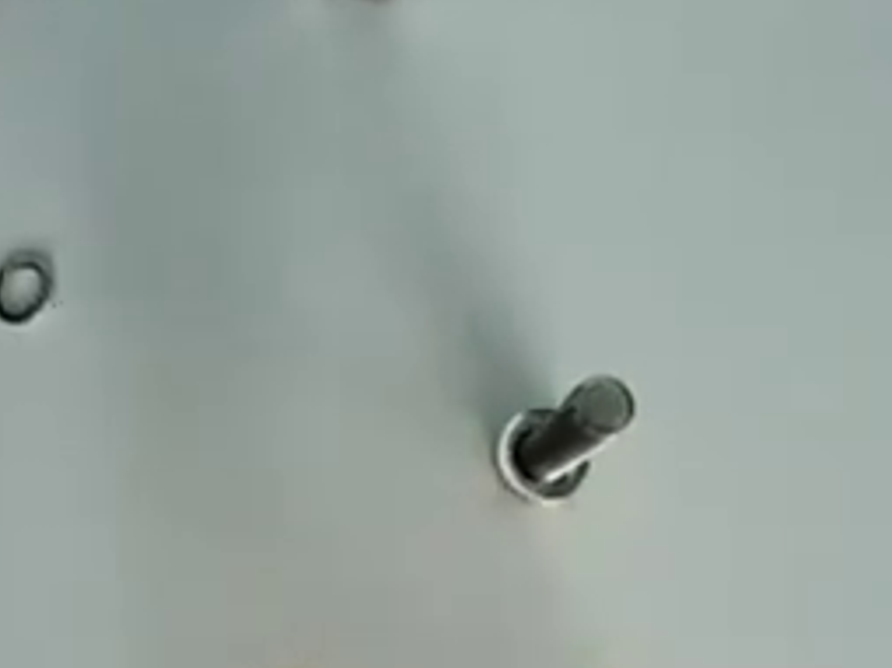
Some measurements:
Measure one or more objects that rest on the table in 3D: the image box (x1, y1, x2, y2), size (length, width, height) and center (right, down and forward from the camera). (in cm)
silver metal bolt: [497, 378, 637, 504]; [1.9, 1.2, 5.8]; [2.0, 2.0, 13.0] cm

